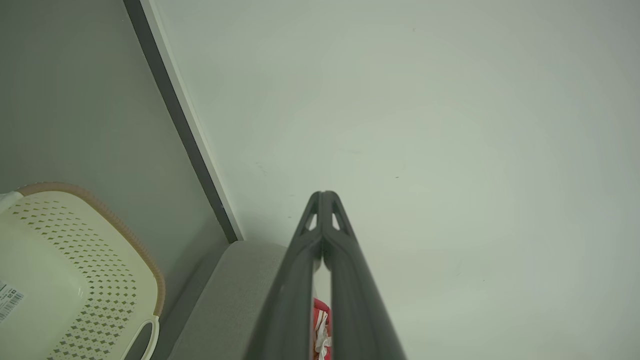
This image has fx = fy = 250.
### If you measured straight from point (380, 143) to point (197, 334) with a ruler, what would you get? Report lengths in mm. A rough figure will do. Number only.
600

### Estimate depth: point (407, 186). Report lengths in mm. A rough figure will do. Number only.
591

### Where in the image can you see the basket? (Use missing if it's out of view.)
(70, 279)

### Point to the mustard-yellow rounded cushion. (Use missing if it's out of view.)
missing

